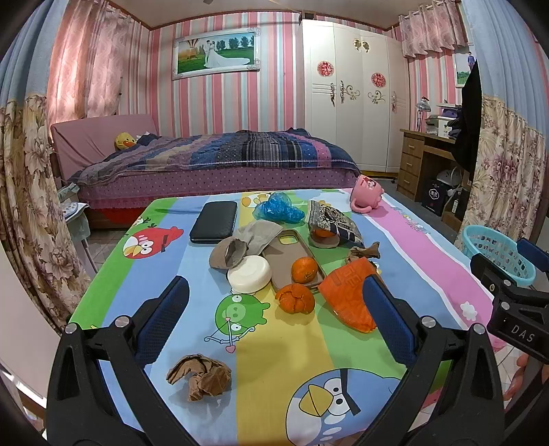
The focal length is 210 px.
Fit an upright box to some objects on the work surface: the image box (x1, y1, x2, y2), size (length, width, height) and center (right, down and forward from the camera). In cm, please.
- crumpled brown paper: [166, 354, 231, 401]; [4.8, 4.6, 4.2]; [-6.7, 14.1, 14.4] cm
- white round container: [227, 256, 272, 294]; [5.5, 4.8, 2.5]; [-3.3, 7.4, 28.1] cm

